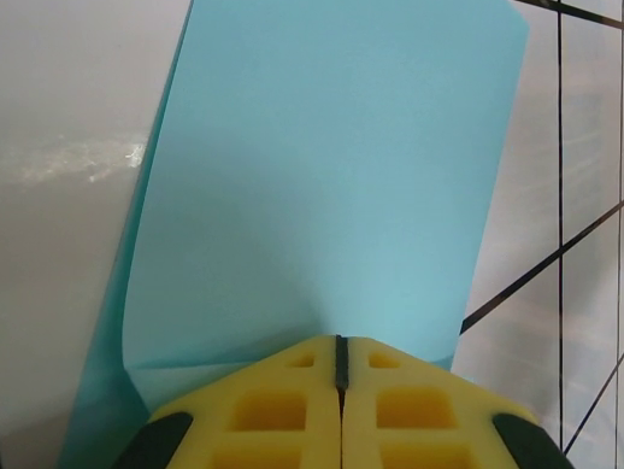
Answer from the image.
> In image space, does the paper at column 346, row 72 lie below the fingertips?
no
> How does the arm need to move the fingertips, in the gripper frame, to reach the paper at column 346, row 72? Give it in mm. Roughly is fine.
right by 1, up by 49, forward by 32
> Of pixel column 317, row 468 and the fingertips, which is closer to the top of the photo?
the fingertips
